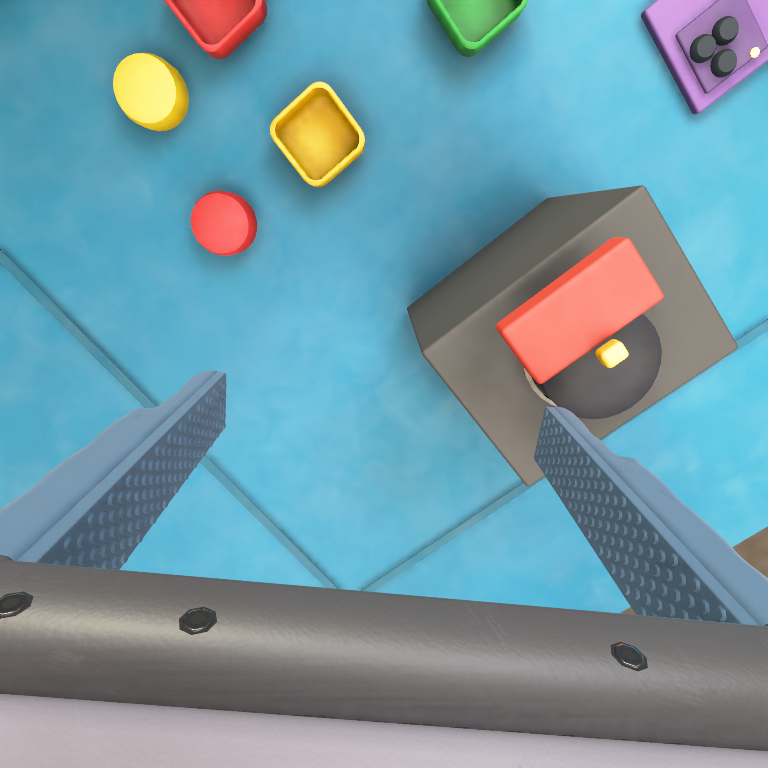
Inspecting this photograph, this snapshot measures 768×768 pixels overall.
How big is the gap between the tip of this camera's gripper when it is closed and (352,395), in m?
0.206

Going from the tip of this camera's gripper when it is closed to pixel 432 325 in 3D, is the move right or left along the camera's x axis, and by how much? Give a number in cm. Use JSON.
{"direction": "right", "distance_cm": 2.7}

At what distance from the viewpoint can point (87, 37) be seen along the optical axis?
0.333 metres

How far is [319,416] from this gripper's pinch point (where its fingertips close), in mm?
216

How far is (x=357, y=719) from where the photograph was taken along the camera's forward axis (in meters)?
0.058

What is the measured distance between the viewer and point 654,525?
0.413 ft

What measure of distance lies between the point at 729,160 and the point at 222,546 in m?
0.505

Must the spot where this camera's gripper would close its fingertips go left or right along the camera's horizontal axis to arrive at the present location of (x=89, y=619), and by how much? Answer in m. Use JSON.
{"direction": "left", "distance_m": 0.038}

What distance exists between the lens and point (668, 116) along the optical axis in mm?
351

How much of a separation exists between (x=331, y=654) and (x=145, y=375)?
38.9 centimetres

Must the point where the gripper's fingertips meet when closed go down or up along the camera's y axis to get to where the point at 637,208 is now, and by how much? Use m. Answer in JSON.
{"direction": "up", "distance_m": 0.096}

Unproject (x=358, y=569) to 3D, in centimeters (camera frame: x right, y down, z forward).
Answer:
(-2.3, 17.0, 46.4)

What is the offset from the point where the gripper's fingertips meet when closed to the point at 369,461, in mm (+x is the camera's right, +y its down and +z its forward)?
(-13, 52, 222)

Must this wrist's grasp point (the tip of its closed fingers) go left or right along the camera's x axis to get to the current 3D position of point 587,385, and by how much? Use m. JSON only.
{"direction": "right", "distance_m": 0.093}

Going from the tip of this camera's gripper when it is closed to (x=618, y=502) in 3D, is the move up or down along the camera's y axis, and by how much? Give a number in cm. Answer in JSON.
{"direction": "down", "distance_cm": 2.0}

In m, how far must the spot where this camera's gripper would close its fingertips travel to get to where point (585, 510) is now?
0.084

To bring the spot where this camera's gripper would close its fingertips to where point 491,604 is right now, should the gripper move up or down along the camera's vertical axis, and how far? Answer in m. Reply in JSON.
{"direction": "down", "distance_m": 0.020}

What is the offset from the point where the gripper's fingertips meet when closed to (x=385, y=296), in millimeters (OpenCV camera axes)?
(1, -80, 180)

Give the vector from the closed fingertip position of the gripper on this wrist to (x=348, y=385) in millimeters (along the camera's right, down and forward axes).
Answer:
(-29, -12, 201)

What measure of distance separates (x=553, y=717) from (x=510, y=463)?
224 millimetres
